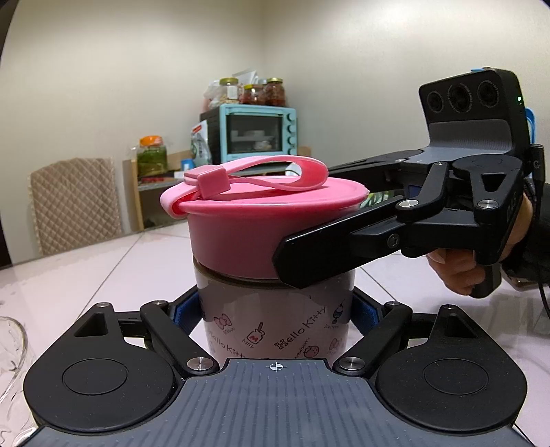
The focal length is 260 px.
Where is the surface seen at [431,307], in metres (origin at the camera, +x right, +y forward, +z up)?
(0.171, 0.236, -0.088)

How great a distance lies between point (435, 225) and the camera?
0.238 ft

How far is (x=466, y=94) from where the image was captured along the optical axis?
4.53 inches

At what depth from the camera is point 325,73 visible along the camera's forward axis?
3.533 feet

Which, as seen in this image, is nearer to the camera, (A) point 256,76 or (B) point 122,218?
(B) point 122,218

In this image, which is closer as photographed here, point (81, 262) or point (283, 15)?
point (81, 262)

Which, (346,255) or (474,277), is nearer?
(346,255)

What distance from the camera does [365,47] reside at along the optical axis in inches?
34.60

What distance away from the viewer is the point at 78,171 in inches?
32.69

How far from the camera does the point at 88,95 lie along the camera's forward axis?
2.757 feet

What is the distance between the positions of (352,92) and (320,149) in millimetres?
327

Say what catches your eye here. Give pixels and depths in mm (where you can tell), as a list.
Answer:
- pale table (103,268): 337 mm
- glass vessel (12,347)

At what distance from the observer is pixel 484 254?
6.4 cm

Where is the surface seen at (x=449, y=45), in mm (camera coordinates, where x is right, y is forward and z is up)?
(648, 610, 677)

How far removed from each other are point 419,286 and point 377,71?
0.977 m

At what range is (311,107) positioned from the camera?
119.6 centimetres

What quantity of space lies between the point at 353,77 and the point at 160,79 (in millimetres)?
928

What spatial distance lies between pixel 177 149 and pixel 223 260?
1.263m
